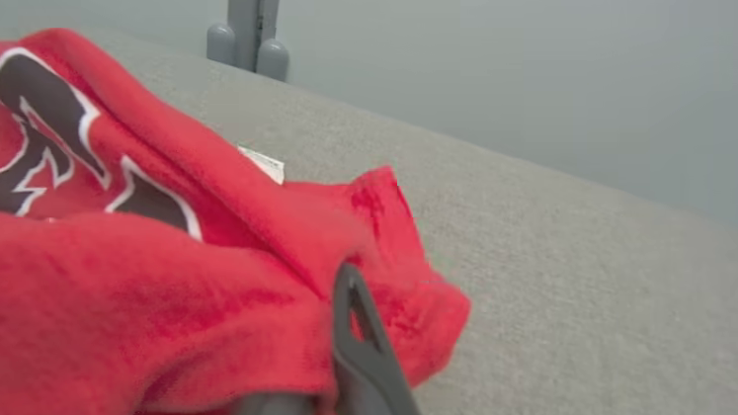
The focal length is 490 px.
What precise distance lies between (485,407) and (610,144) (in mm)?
506

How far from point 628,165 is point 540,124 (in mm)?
118

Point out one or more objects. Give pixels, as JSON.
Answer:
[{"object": "garment", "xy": [27, 297]}]

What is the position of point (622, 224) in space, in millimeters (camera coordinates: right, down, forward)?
(151, 11, 299)

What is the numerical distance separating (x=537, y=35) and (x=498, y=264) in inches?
15.21

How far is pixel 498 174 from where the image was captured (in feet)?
1.014

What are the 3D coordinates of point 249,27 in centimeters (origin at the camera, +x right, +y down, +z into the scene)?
(-15.0, -22.5, 61.7)

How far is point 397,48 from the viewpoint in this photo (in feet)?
1.926

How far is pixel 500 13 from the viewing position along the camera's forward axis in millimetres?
537

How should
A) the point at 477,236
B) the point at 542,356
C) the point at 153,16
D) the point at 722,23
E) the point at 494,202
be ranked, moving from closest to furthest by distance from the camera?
1. the point at 542,356
2. the point at 477,236
3. the point at 494,202
4. the point at 722,23
5. the point at 153,16

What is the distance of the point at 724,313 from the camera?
0.259 m

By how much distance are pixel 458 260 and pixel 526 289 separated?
0.034 m

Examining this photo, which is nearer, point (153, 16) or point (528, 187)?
point (528, 187)

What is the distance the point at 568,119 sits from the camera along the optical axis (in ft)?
1.940

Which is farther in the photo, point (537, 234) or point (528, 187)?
point (528, 187)

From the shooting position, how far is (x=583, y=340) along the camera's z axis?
0.217 metres

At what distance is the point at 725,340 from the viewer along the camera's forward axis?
243 millimetres

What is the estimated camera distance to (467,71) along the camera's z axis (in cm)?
58.5
